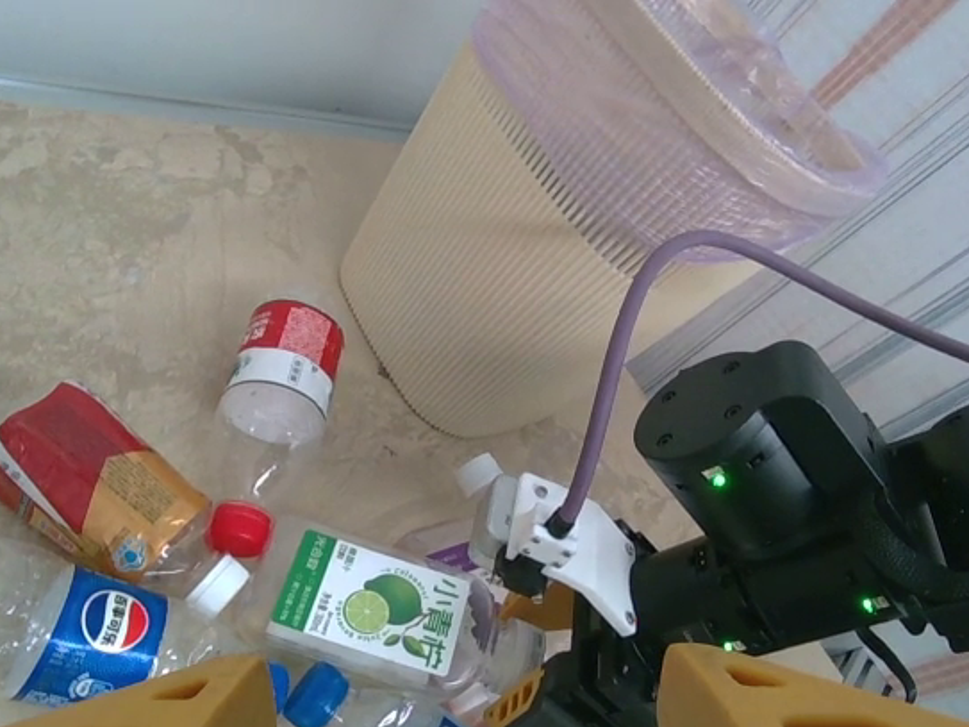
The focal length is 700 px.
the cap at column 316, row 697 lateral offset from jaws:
69 mm to the left
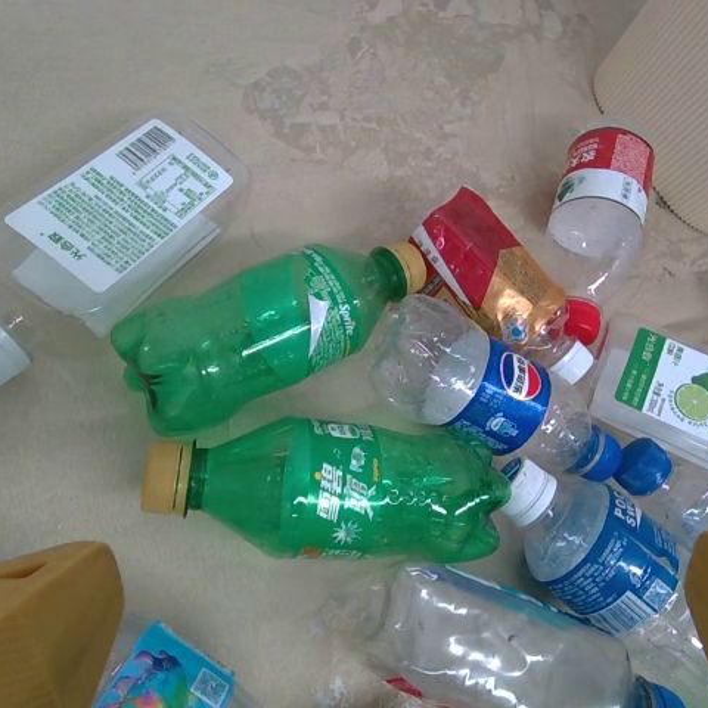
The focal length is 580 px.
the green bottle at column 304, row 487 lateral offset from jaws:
37 mm to the left
